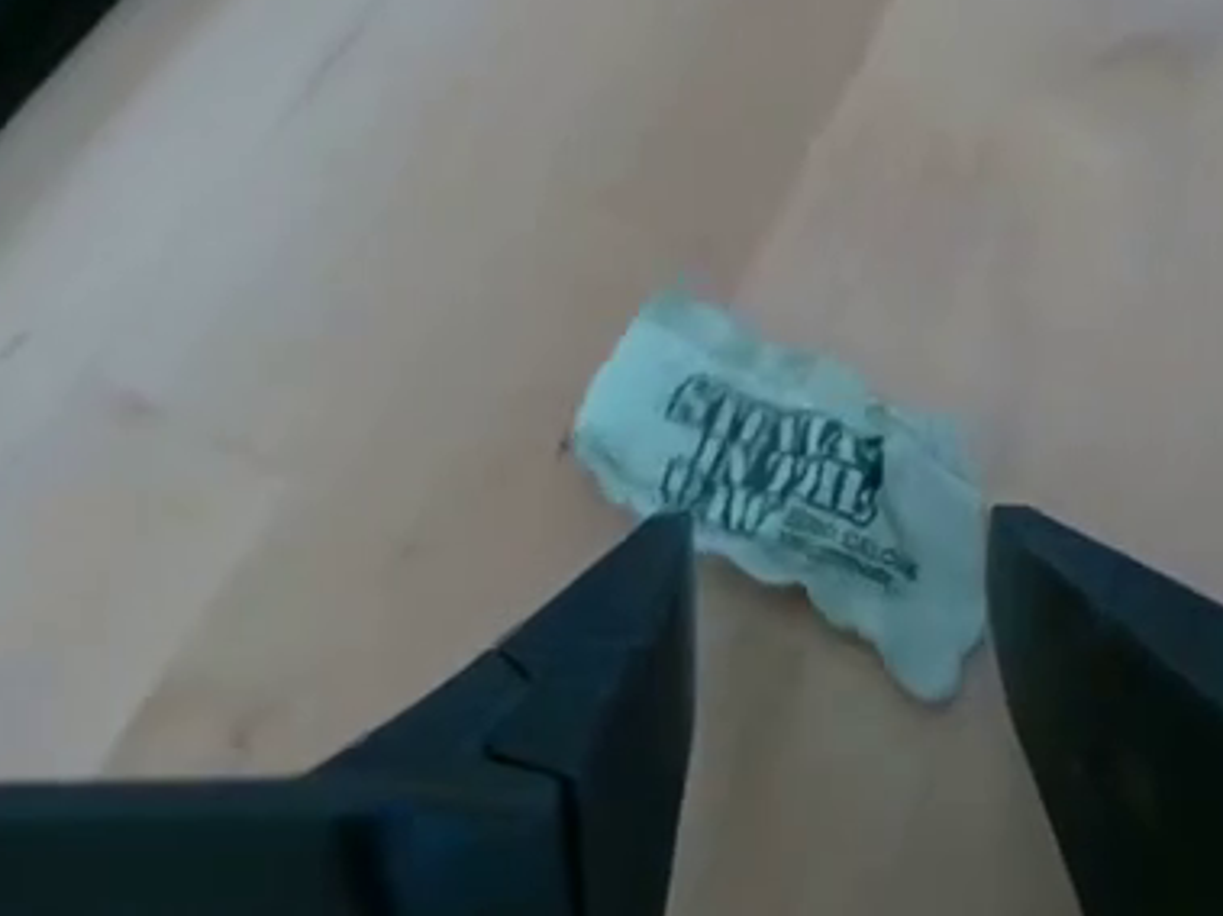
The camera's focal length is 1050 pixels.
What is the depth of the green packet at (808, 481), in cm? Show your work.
Physical span: about 2.6 cm
Opposite edges: (749, 573), (868, 389)
Span in the image = sqrt((868 - 749)^2 + (573 - 389)^2) = 219 px
Depth = focal length * physical span / span in the image = 1050 * 2.6 / 219 = 12.5 cm
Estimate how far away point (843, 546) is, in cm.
11.5
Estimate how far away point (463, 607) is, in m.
0.126
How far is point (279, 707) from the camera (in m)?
0.125
